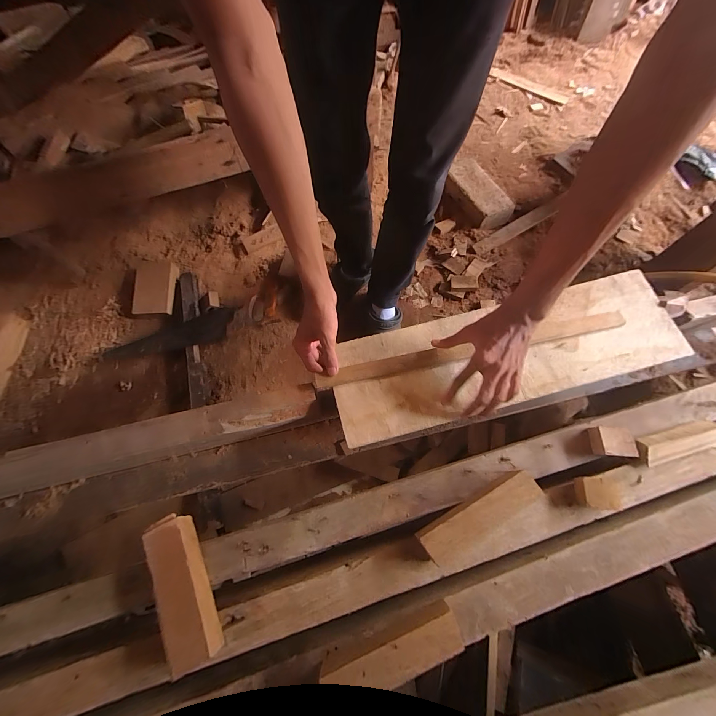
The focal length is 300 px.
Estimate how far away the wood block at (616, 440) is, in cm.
44.0
